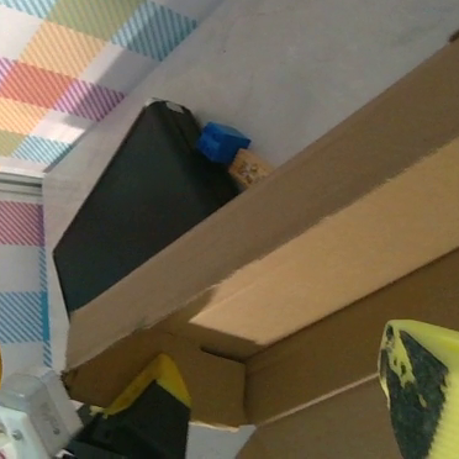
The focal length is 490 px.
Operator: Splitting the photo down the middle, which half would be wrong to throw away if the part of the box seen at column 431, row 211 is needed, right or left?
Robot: right
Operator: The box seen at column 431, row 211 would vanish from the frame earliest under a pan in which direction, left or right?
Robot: left
